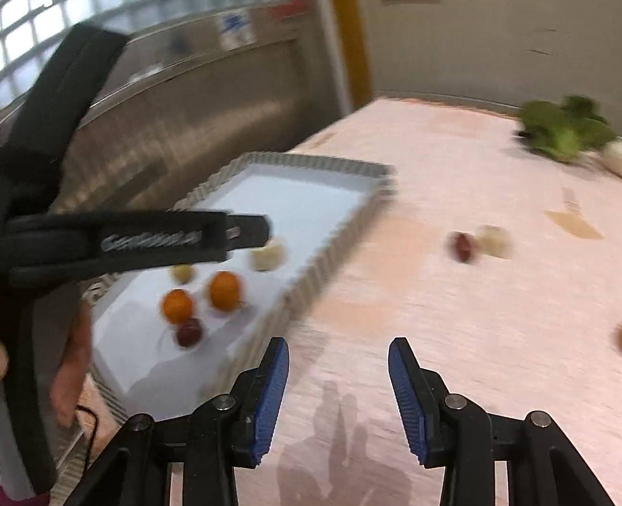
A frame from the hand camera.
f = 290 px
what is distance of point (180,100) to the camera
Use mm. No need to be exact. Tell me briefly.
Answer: It's 426mm away.
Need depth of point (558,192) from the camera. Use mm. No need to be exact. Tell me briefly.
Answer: It's roughly 260mm from the lens.
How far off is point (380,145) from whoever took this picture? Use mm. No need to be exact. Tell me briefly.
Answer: Roughly 419mm.
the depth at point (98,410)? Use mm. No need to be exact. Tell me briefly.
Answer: Looks like 184mm.
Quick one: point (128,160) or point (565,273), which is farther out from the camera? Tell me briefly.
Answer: Point (128,160), it's more distant.
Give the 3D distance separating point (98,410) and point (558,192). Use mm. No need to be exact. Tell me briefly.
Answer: Around 549mm.
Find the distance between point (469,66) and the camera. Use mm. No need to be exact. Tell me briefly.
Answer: Approximately 543mm.
